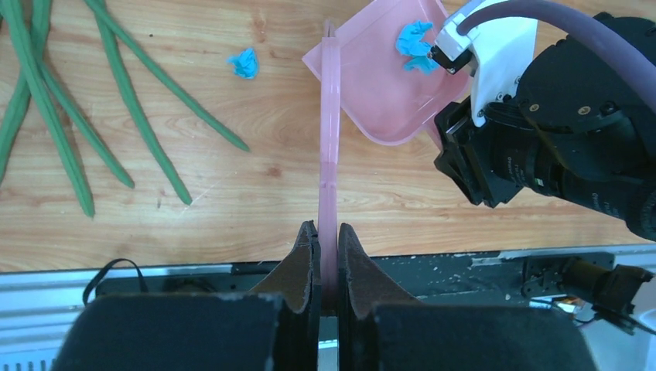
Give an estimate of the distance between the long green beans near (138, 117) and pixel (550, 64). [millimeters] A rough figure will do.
377
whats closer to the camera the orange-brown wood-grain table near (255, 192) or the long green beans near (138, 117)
long green beans
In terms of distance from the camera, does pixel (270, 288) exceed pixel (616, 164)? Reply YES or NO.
NO
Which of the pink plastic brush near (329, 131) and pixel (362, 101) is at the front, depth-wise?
pink plastic brush near (329, 131)
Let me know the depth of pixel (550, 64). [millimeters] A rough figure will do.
158
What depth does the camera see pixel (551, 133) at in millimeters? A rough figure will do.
151
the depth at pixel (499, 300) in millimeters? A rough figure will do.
545
